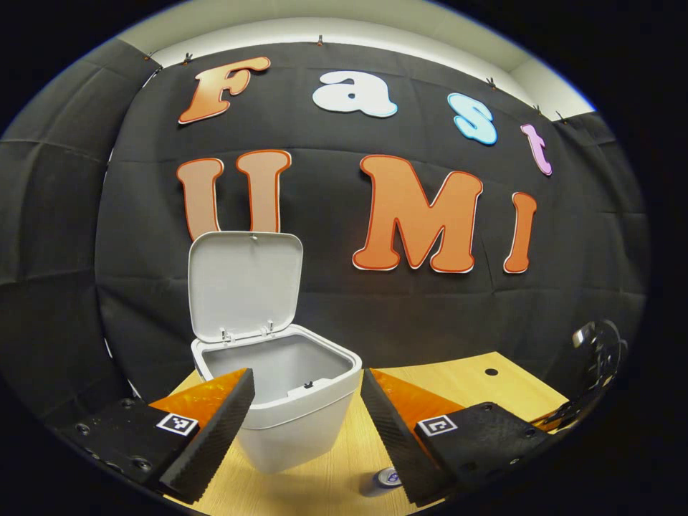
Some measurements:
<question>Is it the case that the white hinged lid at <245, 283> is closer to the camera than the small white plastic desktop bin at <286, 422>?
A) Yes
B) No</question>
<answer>B</answer>
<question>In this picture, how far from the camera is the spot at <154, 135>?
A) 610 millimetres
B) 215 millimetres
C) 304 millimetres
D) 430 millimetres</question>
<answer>D</answer>
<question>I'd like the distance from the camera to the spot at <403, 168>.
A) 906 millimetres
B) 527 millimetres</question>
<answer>B</answer>
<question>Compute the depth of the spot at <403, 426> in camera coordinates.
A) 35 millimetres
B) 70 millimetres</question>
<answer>B</answer>
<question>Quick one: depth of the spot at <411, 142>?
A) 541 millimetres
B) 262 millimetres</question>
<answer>A</answer>
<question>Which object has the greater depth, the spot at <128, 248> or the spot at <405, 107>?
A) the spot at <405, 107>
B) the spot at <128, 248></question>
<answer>A</answer>
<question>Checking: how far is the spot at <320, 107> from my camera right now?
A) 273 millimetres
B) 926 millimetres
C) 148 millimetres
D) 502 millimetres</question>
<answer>D</answer>
